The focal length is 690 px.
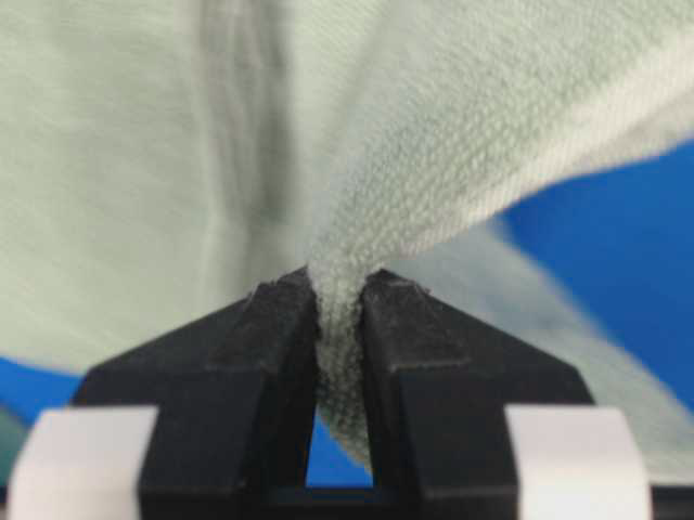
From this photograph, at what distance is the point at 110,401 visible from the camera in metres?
0.104

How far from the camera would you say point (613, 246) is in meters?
0.250

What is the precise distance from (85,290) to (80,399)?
9.61 inches

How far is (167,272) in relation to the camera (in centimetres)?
31.3

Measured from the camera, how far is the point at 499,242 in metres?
0.262

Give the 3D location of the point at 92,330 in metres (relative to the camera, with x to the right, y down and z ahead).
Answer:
(-0.039, 0.012, 0.112)

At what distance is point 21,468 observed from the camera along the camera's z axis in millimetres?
92

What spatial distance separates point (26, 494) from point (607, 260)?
8.58 inches

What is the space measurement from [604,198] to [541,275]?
38 millimetres

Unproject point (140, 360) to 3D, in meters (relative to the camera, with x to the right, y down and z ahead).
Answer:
(-0.033, 0.018, 0.116)

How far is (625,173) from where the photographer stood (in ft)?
0.775

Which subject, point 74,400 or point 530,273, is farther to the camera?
point 530,273

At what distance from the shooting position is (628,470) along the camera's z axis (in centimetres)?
9.1

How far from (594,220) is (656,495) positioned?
0.178 m

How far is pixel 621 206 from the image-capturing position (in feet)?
0.795

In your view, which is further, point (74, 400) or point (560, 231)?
point (560, 231)

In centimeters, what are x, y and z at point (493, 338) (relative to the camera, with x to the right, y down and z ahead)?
(2.8, 1.4, 12.0)

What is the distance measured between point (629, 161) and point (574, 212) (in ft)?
0.089

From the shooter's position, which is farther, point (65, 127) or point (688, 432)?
point (65, 127)

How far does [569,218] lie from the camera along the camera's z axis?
250 millimetres

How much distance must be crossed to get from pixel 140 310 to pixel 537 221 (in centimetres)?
17.2
